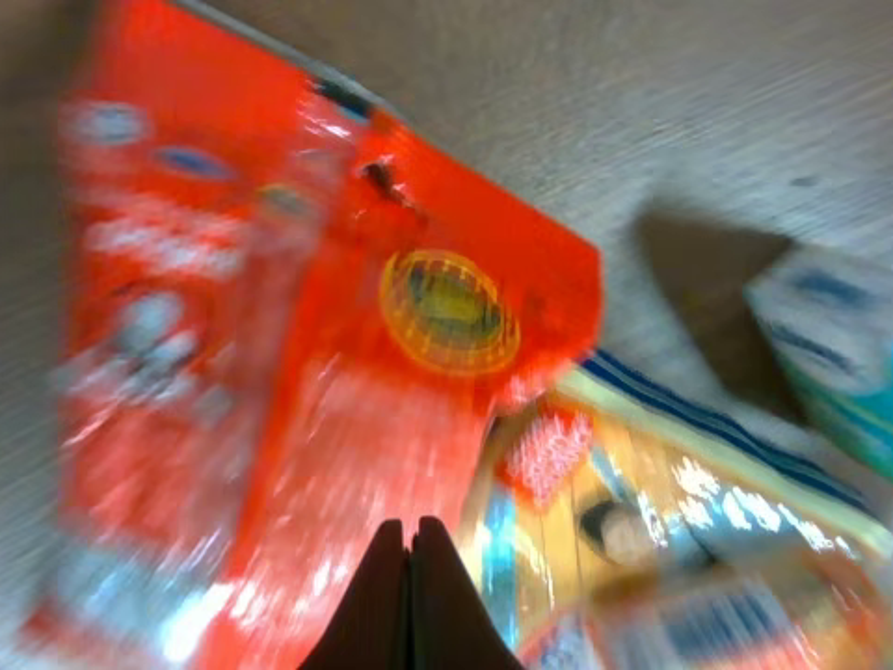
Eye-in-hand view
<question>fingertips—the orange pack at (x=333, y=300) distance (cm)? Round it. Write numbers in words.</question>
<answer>Five centimetres</answer>
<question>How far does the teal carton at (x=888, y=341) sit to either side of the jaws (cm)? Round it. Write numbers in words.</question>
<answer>Twelve centimetres to the right</answer>
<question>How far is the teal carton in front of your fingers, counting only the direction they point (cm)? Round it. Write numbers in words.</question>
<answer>Six centimetres</answer>
